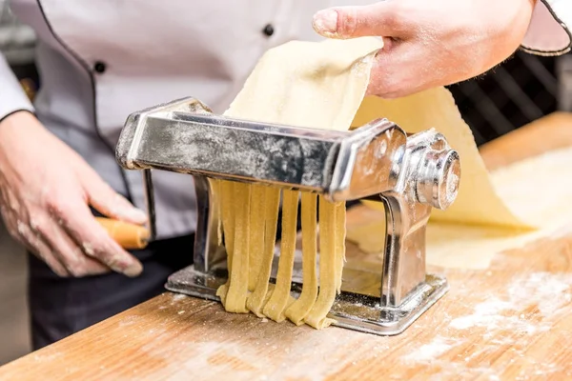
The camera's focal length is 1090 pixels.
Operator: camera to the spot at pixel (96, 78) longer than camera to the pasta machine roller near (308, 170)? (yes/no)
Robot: Yes
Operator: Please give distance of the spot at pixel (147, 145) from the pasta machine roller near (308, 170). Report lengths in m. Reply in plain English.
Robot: Straight-line distance, the spot at pixel (147, 145) to the pasta machine roller near (308, 170): 0.119 m.
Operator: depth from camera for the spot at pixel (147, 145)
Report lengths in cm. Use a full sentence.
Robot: From where the picture was taken, the spot at pixel (147, 145) is about 71.7 cm away.
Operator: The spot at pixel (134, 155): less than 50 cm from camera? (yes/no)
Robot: No
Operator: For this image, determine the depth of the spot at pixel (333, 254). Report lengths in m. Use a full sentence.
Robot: Looking through the camera, the spot at pixel (333, 254) is about 0.749 m away.
